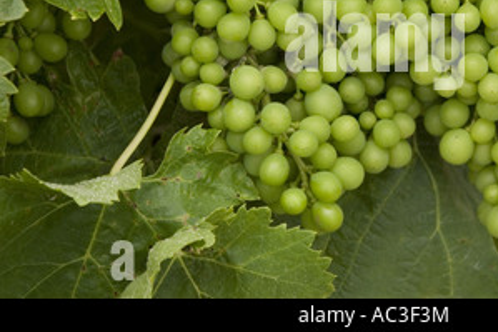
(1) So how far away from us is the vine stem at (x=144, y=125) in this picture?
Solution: 62.2 centimeters.
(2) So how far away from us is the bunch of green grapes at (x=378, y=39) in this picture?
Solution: 59.6 centimeters.
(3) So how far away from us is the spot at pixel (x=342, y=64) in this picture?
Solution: 60.2 centimeters.
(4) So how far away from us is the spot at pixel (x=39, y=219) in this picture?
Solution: 61.3 centimeters.
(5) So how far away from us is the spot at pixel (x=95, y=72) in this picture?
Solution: 65.3 centimeters.
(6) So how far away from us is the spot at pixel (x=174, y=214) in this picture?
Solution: 61.0 centimeters.
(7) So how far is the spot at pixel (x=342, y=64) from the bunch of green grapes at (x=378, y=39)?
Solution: 1.8 centimeters.
